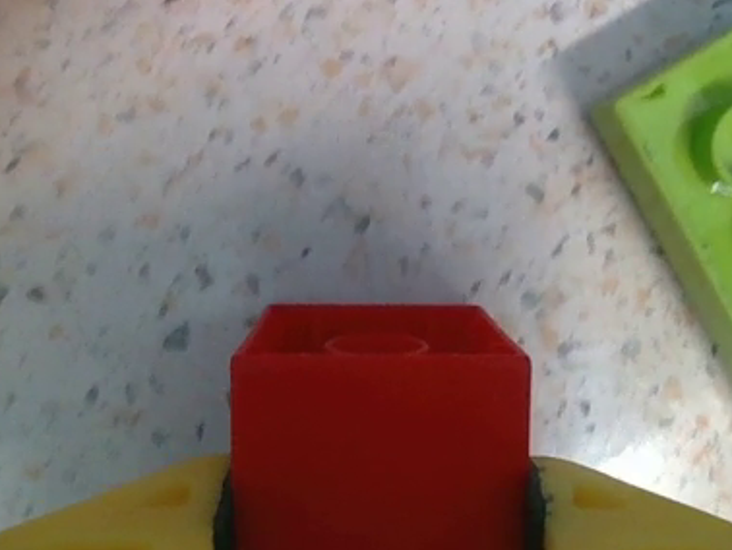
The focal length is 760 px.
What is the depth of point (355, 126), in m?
0.111
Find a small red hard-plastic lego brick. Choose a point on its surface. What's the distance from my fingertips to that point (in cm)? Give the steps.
Where the fingertips would meet: pixel (380, 500), depth ≈ 9.3 cm
Small red hard-plastic lego brick: pixel (380, 417), depth ≈ 7.8 cm
Ahead = object depth - fingertip depth = 7.8 - 9.3 = -1.5 cm
Right of the fingertips ≈ 0.0 cm
Down from the fingertips ≈ -1.4 cm
Total distance = √(ahead² + right² + down²) = √((-1.5)² + 0.0² + (-1.4)²) = 2.1 cm
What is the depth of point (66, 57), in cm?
10.8
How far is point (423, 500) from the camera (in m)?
0.078
